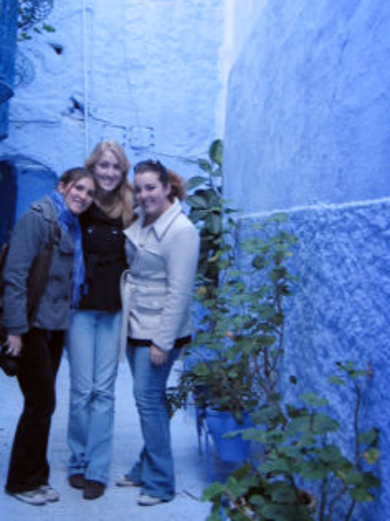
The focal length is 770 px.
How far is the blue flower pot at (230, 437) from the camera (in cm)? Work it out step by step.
Endpoints: (219, 411), (237, 464)
True size ≈ 29.9 cm
Size in the image = √((237 - 219)² + (464 - 411)²) = 56 px
Distance from the camera = focal length × true size / size in the image = 770 × 29.9 / 56 = 411.1 cm
